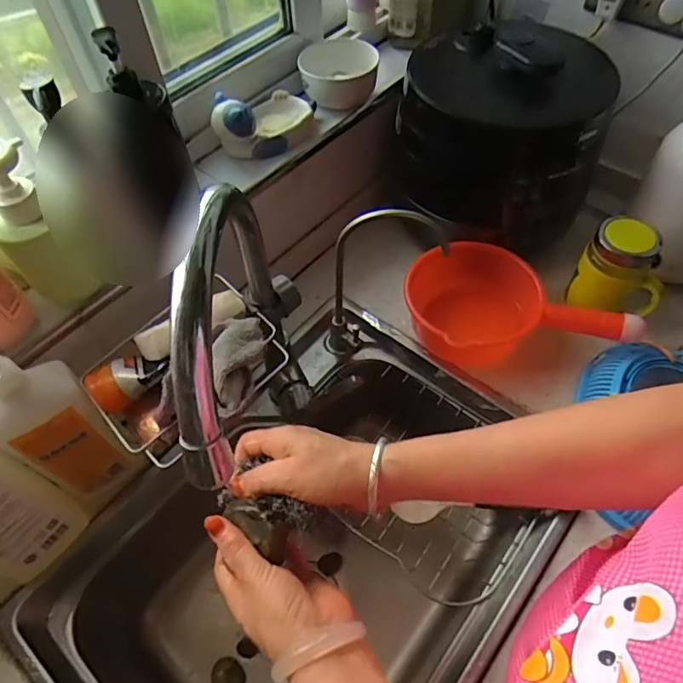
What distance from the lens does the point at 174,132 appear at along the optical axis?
53.2cm

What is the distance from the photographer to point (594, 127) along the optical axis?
600mm

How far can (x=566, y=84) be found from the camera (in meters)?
0.614

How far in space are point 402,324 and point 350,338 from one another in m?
0.089

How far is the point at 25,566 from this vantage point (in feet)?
1.735

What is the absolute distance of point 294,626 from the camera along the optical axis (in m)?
0.338

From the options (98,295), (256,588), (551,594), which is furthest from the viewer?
(98,295)

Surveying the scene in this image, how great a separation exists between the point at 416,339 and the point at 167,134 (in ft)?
1.317

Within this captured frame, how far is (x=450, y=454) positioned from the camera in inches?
14.61

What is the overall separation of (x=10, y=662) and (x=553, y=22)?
1003 mm

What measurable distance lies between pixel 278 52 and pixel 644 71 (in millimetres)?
515

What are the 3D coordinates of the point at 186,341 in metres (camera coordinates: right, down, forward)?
(-0.090, 0.000, 0.294)

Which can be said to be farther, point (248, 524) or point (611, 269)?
point (611, 269)

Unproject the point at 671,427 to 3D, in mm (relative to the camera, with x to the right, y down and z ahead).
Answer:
(217, 56, 334)

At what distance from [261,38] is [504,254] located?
0.438 metres

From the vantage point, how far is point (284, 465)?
389 millimetres

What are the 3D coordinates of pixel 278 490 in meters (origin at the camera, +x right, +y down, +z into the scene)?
(-0.048, 0.114, 0.390)

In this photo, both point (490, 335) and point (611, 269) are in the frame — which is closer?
point (611, 269)

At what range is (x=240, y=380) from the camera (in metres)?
0.471

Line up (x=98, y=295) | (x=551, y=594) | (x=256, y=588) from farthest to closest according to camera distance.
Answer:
1. (x=98, y=295)
2. (x=551, y=594)
3. (x=256, y=588)

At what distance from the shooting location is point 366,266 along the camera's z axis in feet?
2.540

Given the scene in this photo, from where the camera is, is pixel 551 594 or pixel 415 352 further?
pixel 415 352

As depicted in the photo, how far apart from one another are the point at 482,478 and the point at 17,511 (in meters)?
0.441
